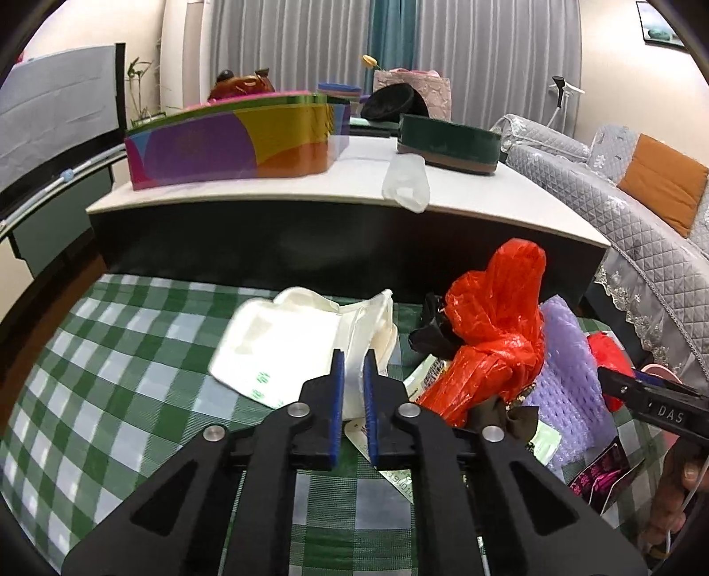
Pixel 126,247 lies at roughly 9.1 inches from the camera.
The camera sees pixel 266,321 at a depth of 8.2 inches.
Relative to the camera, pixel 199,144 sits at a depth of 7.7 inches.
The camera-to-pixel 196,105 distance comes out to 49.1 inches.
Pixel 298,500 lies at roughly 4.6 inches from the camera.
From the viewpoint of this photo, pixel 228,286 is 9.9 inches away.
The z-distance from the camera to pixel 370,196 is 7.5 inches.
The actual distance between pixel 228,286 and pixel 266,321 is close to 3.0 inches.
